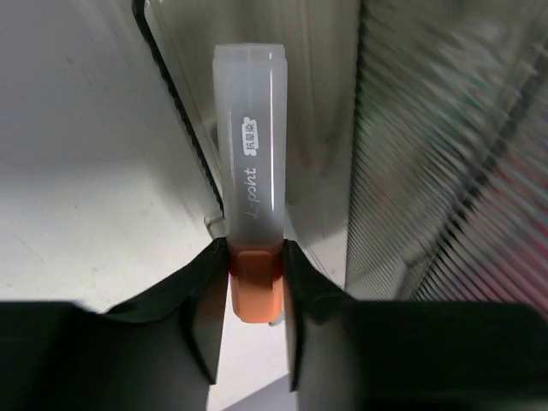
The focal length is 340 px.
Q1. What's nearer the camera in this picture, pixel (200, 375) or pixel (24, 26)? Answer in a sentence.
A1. Weighing pixel (200, 375) against pixel (24, 26) for camera distance, the nearer is pixel (200, 375).

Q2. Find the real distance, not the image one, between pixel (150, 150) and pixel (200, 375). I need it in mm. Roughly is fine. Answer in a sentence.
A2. The distance separating pixel (150, 150) and pixel (200, 375) is roughly 116 millimetres.

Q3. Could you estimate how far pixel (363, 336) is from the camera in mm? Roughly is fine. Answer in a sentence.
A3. From where the picture was taken, pixel (363, 336) is about 33 millimetres away.

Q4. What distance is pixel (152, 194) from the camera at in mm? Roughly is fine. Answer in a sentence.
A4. The distance from the camera to pixel (152, 194) is 188 millimetres.

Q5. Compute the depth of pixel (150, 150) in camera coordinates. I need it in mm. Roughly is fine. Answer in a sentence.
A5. From the viewpoint of this photo, pixel (150, 150) is 166 millimetres away.

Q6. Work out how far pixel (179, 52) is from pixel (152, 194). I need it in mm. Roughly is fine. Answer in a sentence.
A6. In the real scene, pixel (179, 52) and pixel (152, 194) are separated by 80 millimetres, point to point.

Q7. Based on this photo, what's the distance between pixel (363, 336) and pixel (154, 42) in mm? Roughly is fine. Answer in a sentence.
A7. The 3D distance between pixel (363, 336) and pixel (154, 42) comes to 137 millimetres.

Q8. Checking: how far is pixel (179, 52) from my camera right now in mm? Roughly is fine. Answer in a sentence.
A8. In this image, the depth of pixel (179, 52) is roughly 138 millimetres.

